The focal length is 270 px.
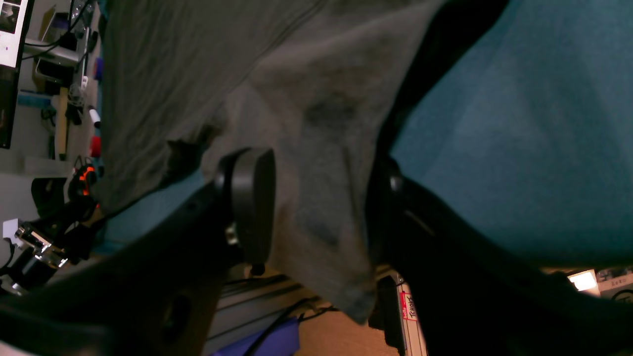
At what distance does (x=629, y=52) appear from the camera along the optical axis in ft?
0.221
